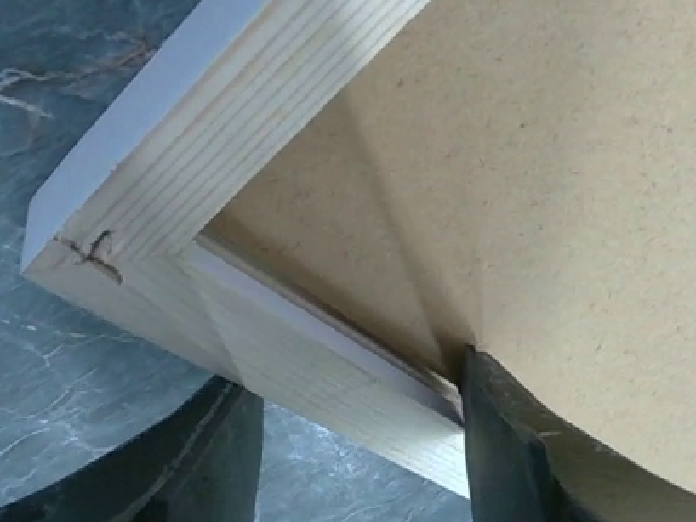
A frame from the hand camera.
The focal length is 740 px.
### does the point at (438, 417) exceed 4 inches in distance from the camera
yes

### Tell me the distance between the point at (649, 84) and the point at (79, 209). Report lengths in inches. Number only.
3.8

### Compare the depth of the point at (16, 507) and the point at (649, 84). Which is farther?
point at (649, 84)

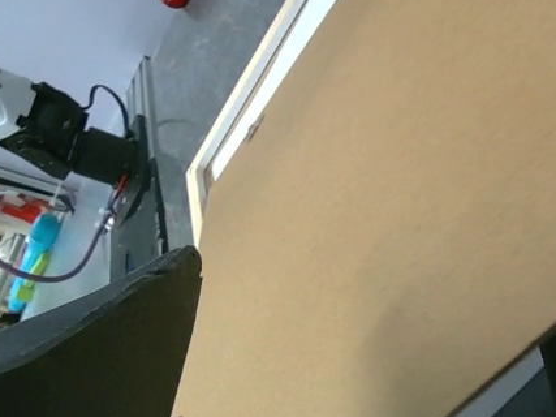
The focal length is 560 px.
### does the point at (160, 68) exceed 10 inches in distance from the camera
yes

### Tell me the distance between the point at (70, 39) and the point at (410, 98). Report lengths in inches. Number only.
34.6

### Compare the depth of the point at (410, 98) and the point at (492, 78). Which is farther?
point at (410, 98)

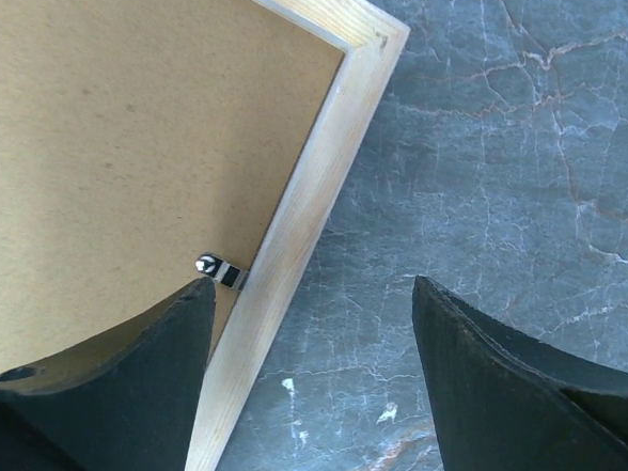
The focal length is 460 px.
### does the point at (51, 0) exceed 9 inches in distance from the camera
no

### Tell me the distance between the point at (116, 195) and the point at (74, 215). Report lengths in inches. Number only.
0.6

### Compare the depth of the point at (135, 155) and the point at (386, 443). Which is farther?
point at (386, 443)

